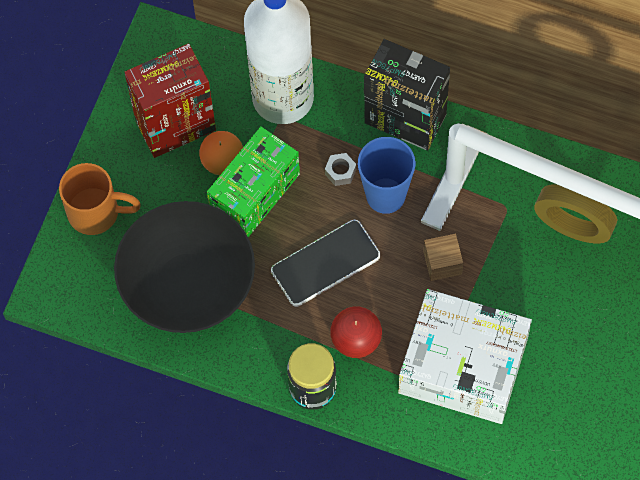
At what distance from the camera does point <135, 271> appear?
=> Estimated at 3.06 m.
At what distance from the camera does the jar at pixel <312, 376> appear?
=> Estimated at 2.92 m.
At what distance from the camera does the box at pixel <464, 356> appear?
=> Estimated at 2.95 m.
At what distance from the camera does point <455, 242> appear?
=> Estimated at 3.05 m.
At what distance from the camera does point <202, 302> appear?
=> Estimated at 3.06 m.
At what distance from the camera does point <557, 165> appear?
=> Estimated at 2.95 m.
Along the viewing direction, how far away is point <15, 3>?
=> Estimated at 4.30 m.
